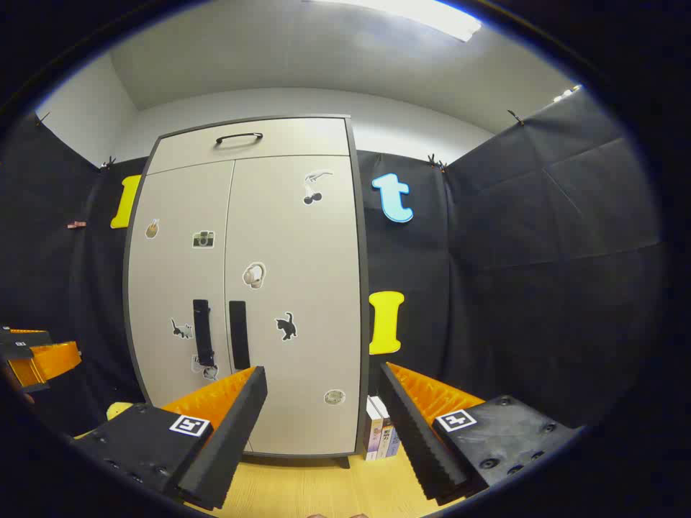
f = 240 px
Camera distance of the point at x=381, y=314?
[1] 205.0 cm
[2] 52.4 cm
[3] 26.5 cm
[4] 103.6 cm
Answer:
4
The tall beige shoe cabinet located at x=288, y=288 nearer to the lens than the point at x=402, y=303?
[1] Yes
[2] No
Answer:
1
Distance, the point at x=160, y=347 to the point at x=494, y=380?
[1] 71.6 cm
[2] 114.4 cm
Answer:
2
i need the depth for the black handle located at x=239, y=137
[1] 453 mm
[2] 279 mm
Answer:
1
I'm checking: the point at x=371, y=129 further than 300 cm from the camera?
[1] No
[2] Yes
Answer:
1
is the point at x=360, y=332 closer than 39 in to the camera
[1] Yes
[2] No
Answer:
1
